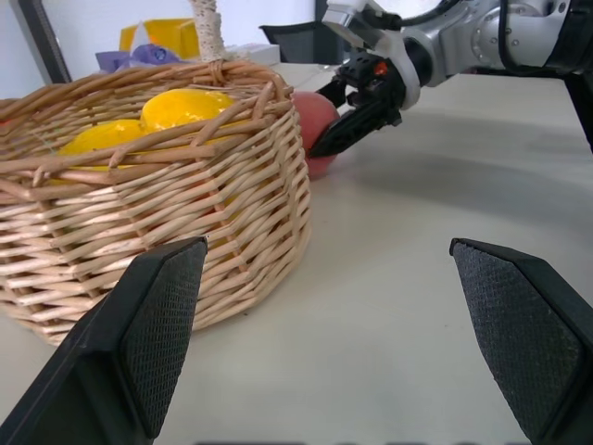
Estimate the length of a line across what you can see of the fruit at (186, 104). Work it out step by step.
True size ≈ 5.8 cm
Opposite edges: (142, 115), (227, 95)
Apparent size = sqrt((227 - 142)^2 + (115 - 95)^2) = 87 px
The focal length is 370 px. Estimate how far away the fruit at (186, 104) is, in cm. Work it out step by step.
Depth = focal length * true size / apparent size = 370 * 5.8 / 87 = 24.7 cm
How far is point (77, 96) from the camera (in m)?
0.269
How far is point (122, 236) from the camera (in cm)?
15.4
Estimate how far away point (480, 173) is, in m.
0.324
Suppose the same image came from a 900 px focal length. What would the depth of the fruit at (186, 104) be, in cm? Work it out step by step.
Depth = focal length * true size / apparent size = 900 * 5.8 / 87 = 60.0 cm
